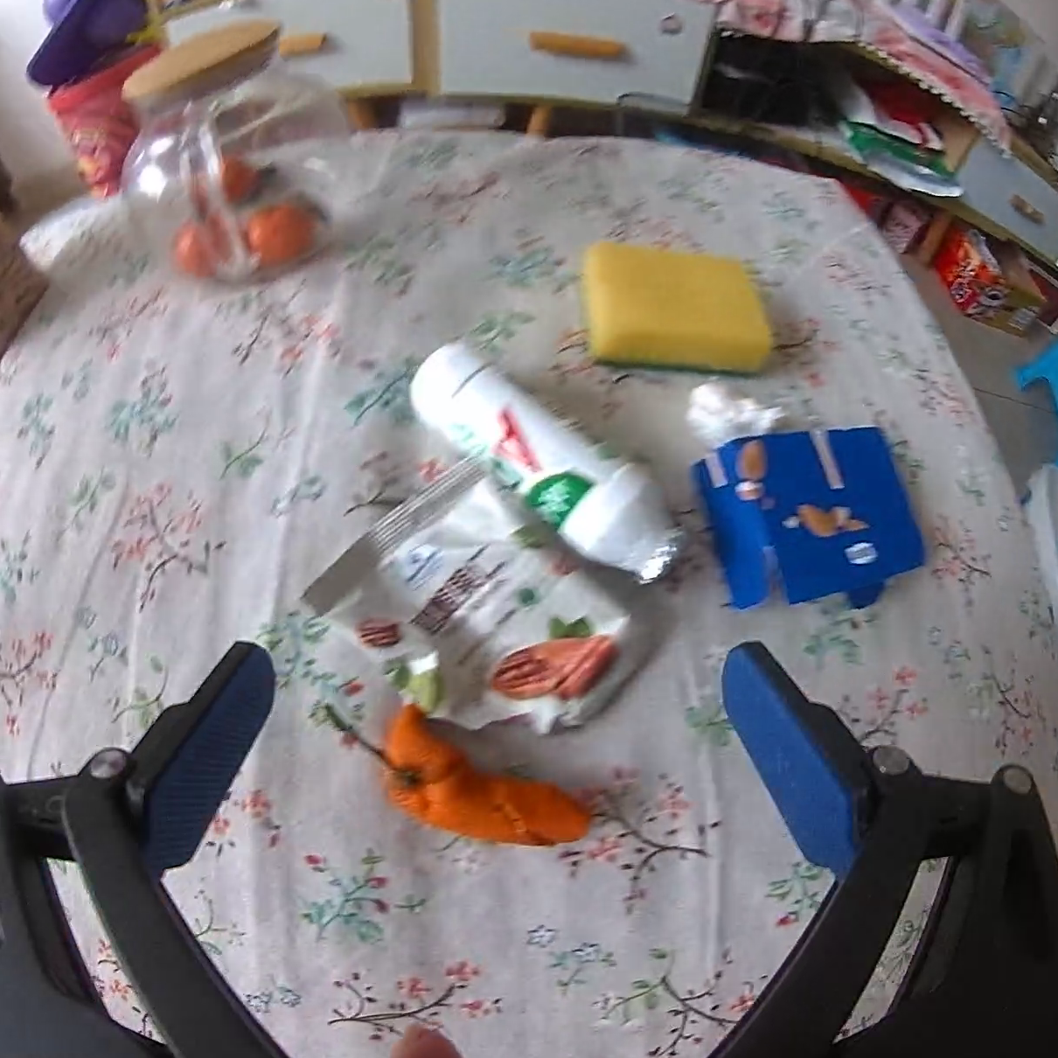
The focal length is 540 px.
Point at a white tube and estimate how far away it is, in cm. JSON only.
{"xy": [542, 455], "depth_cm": 18.3}
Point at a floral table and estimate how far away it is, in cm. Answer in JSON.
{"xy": [79, 490], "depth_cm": 20.0}
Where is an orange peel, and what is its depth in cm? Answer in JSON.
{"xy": [481, 795], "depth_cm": 14.9}
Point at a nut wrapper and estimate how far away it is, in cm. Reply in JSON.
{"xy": [481, 630], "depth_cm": 18.3}
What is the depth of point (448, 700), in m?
0.170
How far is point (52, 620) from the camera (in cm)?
17.4
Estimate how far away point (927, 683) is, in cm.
17.7
